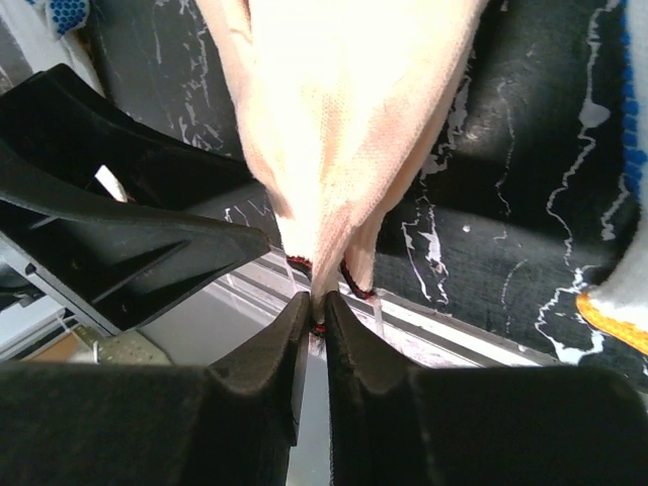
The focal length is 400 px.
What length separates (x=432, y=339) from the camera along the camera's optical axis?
21.1 cm

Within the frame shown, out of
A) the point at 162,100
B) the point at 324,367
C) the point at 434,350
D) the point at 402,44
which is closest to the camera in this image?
the point at 402,44

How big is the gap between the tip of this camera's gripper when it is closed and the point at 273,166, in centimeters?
5.7

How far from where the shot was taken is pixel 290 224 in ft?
0.564

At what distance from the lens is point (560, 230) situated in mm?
134

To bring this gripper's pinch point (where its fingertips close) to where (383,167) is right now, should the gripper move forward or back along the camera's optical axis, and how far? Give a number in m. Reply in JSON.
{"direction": "back", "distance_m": 0.020}

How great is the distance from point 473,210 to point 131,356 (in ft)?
2.475

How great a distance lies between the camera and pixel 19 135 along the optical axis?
171 millimetres

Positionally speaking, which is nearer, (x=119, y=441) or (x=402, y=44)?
(x=119, y=441)

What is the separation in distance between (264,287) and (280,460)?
0.828 ft

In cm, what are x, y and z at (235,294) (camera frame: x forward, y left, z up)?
(35.5, 8.0, -4.2)

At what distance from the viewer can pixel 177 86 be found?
24.0cm

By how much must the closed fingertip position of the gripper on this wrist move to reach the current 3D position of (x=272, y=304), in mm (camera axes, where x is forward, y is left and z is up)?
(169, 39, -26)

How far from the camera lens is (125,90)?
0.946ft

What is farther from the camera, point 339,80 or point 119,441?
point 339,80

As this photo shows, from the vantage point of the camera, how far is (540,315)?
0.158 meters

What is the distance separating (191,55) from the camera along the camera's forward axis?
0.704ft

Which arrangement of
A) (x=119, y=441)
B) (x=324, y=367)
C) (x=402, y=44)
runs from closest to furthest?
(x=119, y=441) → (x=402, y=44) → (x=324, y=367)

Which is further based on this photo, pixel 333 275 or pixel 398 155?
pixel 333 275

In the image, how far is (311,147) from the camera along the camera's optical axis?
14.3cm

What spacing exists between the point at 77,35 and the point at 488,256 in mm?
316

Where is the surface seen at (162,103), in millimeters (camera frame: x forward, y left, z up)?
(263, 108, 96)

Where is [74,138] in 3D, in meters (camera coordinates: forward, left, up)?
(0.199, 0.127, 0.055)

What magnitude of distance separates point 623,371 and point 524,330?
0.116 feet

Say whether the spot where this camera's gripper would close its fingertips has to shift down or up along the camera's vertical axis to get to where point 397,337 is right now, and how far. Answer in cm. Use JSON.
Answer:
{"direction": "down", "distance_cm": 3.3}

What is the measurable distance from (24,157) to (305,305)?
0.467ft

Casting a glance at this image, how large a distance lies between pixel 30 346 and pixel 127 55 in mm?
686
